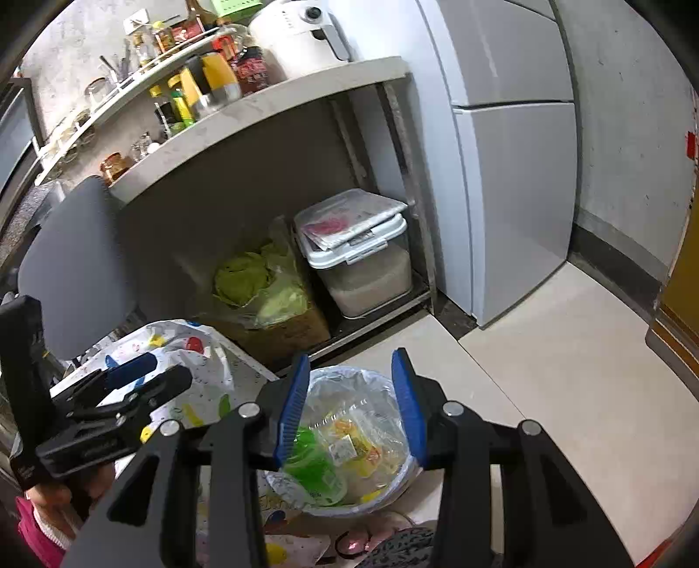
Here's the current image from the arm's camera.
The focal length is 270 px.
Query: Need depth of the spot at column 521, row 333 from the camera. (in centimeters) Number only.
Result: 65.8
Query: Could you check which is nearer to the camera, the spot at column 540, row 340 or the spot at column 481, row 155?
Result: spot at column 481, row 155
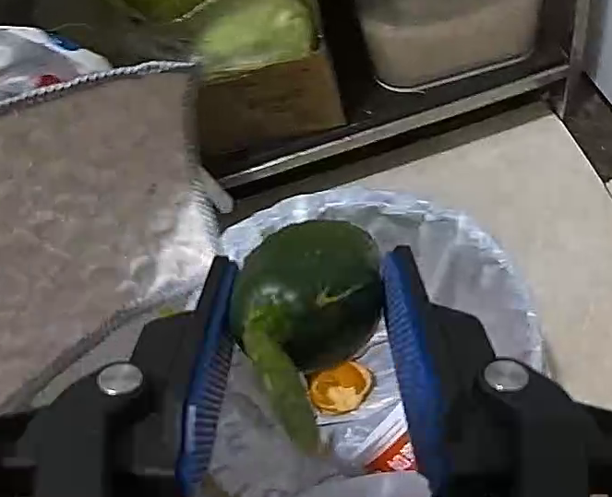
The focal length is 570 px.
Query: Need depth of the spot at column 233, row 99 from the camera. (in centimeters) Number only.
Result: 62.2
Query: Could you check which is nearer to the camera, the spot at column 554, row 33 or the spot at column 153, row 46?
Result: spot at column 153, row 46
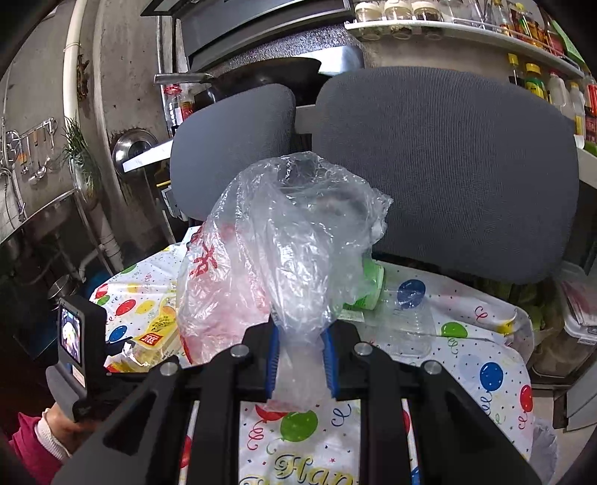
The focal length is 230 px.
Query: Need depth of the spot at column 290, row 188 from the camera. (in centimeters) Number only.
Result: 13.5
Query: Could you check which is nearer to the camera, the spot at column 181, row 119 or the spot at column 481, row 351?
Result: spot at column 481, row 351
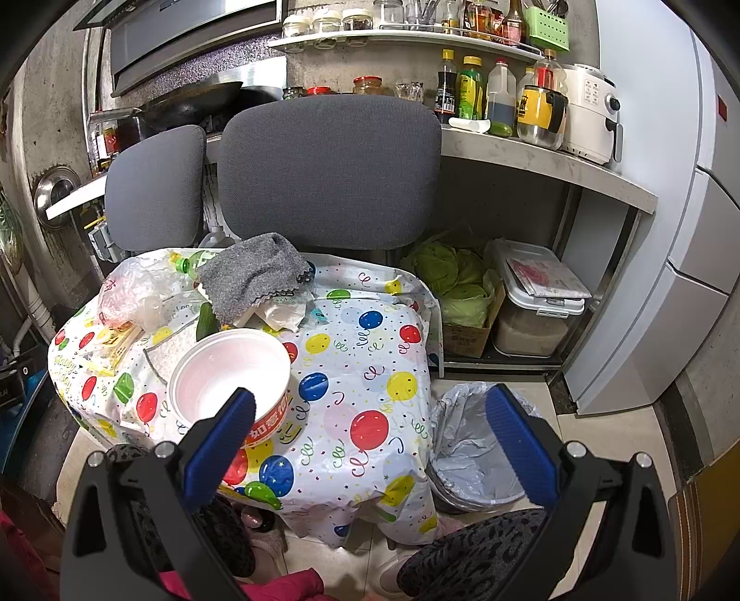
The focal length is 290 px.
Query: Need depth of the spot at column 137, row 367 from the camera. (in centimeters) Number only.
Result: 32.9
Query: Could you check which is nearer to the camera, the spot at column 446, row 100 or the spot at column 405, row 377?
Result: spot at column 405, row 377
